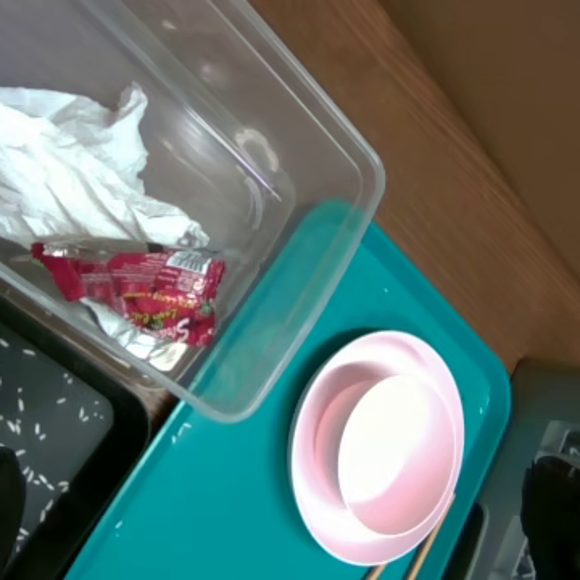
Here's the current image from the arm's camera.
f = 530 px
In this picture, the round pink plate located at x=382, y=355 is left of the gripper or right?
With respect to the fingers, the round pink plate located at x=382, y=355 is located on the right.
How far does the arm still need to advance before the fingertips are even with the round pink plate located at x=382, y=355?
Depth-wise, along the approach, the round pink plate located at x=382, y=355 lies in front of the fingers by 29.8 centimetres.
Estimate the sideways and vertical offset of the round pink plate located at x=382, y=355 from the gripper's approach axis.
To line the gripper up with the round pink plate located at x=382, y=355 in its own frame, it should move 8.8 centimetres to the right and 16.7 centimetres down.
